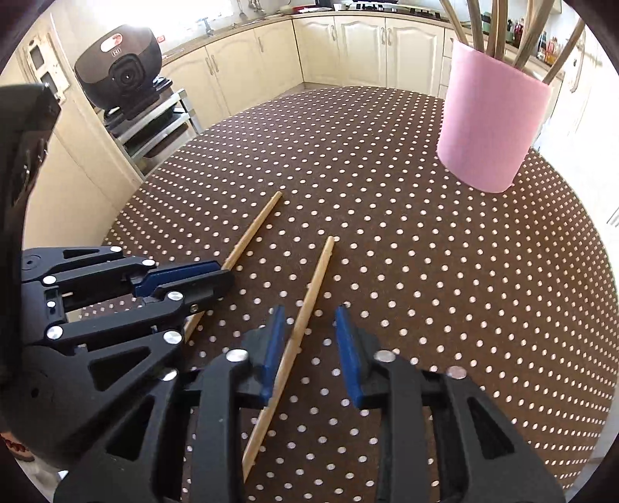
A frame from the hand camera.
the camera and the metal rack at (152, 120) less than 0.3 m apart?

No

Where along the depth axis is the point at (305, 114), counting from the camera? Answer in m. Number only.

0.24

As seen in the photo, which lies farther from the camera: the point at (472, 129) or the point at (450, 121)?

point at (450, 121)

What's the z-distance of the point at (297, 286) from the camera? Answer in m. Number only.

0.14

depth from camera for the point at (220, 91)
Answer in m. Number only.

1.20

Say the depth of the point at (392, 325). Answer in m. Number only.

0.12

Is the point at (318, 231) nearer than 0.3 m to the camera or not?

Yes

I'm wondering how far the point at (297, 286) is from the metal rack at (152, 120). Answer in m. Number only.

0.80

